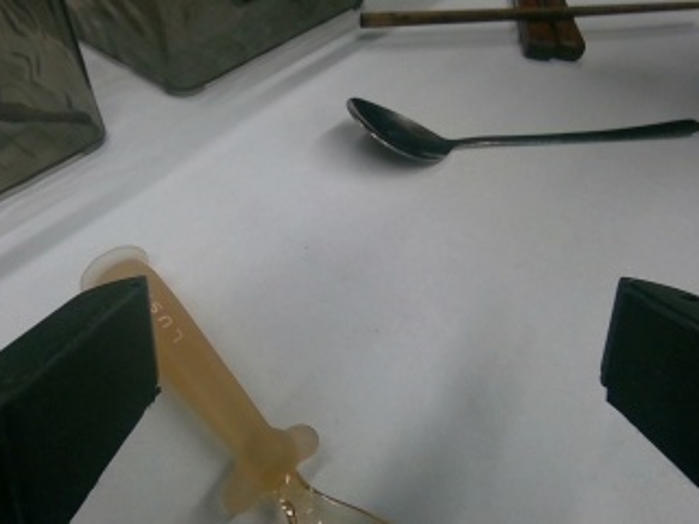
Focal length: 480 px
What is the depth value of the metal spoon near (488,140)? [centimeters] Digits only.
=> 22.0
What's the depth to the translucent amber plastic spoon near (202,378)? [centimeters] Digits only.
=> 12.2
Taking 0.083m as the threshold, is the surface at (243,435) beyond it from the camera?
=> yep
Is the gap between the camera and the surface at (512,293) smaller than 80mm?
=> nope
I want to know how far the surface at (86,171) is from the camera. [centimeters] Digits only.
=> 18.0
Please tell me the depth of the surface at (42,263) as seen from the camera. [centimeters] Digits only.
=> 15.2
